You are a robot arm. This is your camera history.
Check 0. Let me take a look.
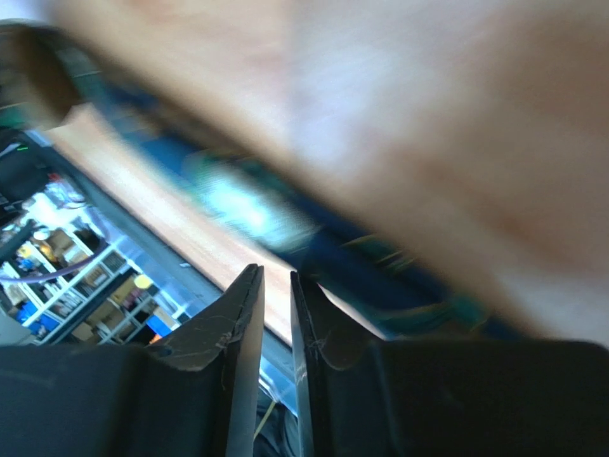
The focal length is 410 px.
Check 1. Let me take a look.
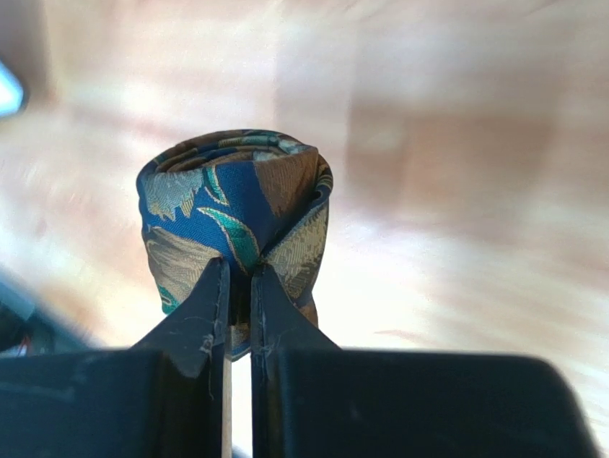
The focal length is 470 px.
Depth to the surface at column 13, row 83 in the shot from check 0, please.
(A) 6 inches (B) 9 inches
A
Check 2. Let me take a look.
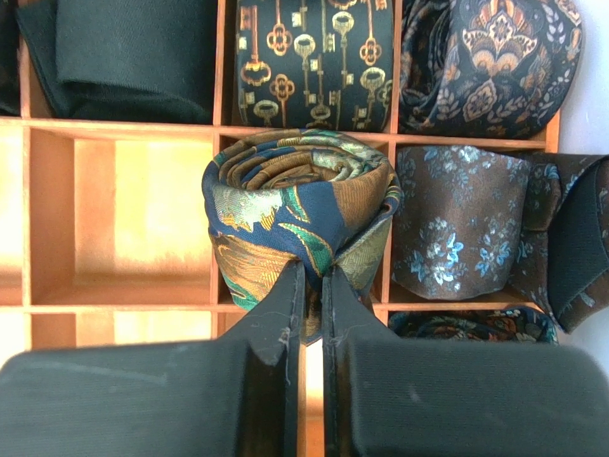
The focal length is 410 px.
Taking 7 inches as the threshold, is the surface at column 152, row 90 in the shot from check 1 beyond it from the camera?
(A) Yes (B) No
A
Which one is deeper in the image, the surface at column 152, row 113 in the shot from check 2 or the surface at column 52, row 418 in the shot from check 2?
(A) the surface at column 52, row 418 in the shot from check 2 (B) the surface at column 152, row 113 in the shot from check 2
B
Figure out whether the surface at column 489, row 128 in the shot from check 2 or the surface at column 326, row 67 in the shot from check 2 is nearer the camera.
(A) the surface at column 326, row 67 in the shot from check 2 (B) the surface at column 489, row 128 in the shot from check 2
A
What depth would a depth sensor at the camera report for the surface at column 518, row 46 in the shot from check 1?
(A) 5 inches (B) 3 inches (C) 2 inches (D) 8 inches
D
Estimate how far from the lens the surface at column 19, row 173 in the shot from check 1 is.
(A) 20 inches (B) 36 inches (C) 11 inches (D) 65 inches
A
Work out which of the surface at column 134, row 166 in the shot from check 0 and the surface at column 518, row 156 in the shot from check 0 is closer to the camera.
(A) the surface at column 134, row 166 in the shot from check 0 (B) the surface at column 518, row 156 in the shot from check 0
B
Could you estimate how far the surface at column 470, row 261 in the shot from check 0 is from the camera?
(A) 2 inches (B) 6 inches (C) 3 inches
C
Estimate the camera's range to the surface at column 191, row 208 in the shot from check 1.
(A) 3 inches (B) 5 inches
B
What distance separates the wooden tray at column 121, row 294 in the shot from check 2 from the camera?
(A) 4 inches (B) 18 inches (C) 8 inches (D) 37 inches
C
